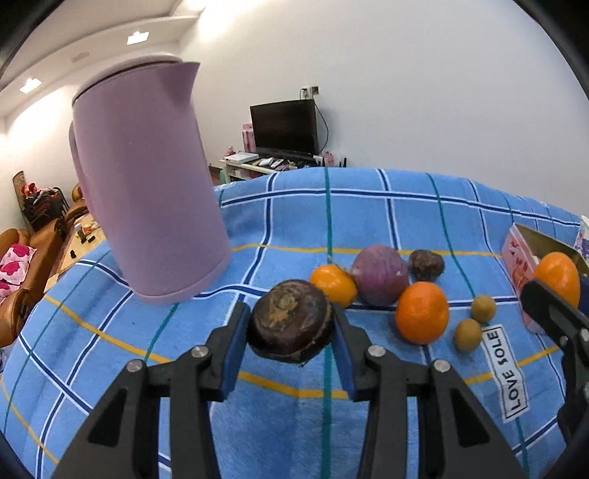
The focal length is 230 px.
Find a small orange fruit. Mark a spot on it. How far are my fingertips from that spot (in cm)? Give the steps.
Where the fingertips would meet: at (288, 310), depth: about 13.1 cm
Small orange fruit: at (333, 285), depth: about 17.0 cm
Ahead = object depth - fingertip depth = 17.0 - 13.1 = 3.9 cm
Right of the fingertips: about 3.5 cm
Down from the fingertips: about -0.9 cm
Total distance = sqrt(ahead^2 + right^2 + down^2) = sqrt(3.9^2 + 3.5^2 + (-0.9)^2) = 5.3 cm
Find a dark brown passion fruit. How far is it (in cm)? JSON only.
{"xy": [291, 322], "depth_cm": 9.6}
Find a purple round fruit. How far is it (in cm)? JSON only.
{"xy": [380, 275], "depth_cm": 15.9}
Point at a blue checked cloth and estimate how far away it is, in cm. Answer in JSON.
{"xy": [368, 206], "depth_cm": 26.3}
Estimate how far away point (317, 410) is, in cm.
11.5
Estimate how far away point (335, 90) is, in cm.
128.6
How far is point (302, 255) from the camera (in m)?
0.244
